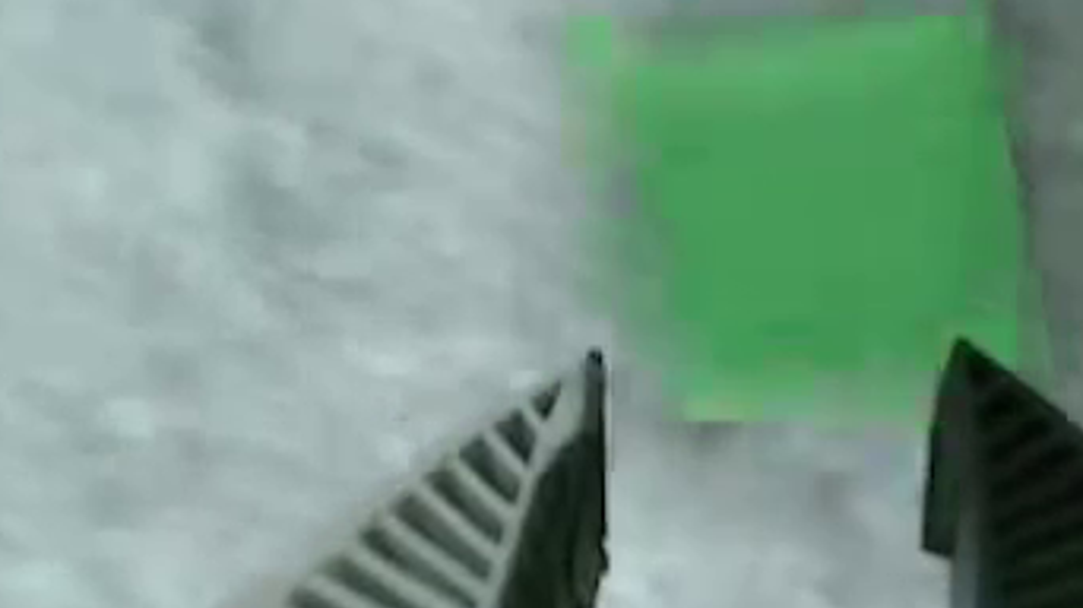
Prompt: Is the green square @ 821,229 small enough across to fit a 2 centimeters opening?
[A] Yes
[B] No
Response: B

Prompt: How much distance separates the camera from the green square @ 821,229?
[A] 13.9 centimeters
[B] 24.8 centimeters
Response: A

